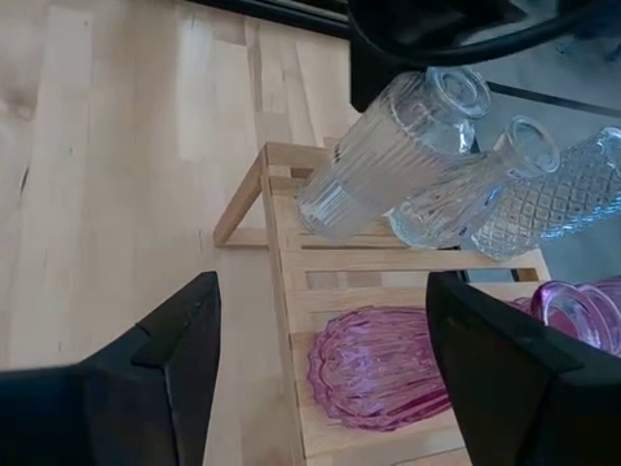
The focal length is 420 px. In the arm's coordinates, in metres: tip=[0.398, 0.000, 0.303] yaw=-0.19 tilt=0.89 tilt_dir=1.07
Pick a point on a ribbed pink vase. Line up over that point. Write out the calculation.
Ribbed pink vase: at (377, 382)
Spot straight below the gripper: (173, 403)
Gap right in the image: about 0.087 m
Gap up in the image: about -0.002 m
Image right, in the arm's axes = (cos(yaw), sin(yaw)) = (cos(-0.19), sin(-0.19)) = (0.982, -0.189)
Image up, in the arm's axes = (-sin(yaw), cos(yaw)) = (0.189, 0.982)
Move = gap right * image right + gap up * image up = 0.087 * (0.982, -0.189) + (-0.002) * (0.189, 0.982) = (0.085, -0.018) m
New position = tip + move = (0.398, 0.000) + (0.085, -0.018) = (0.483, -0.018) m
Length of the move = sqrt(0.085^2 + (-0.018)^2) = 0.087 m
Already lined up (within 0.02 m)? 0.087 >= 0.02, so no
